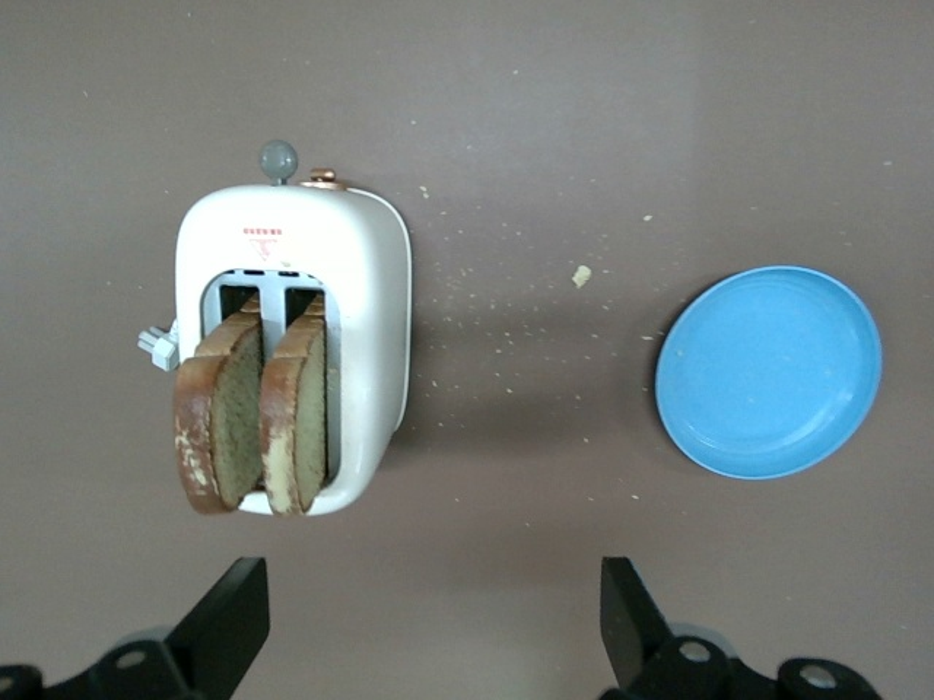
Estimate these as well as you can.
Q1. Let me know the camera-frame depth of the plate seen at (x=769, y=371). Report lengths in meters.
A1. Roughly 0.520 meters.

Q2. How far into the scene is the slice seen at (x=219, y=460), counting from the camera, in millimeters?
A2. Close to 308 millimeters.

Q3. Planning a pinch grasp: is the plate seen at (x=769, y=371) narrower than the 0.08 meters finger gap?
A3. no

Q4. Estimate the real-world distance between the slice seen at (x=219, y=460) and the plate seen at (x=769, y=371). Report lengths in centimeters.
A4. They're about 46.6 centimeters apart.

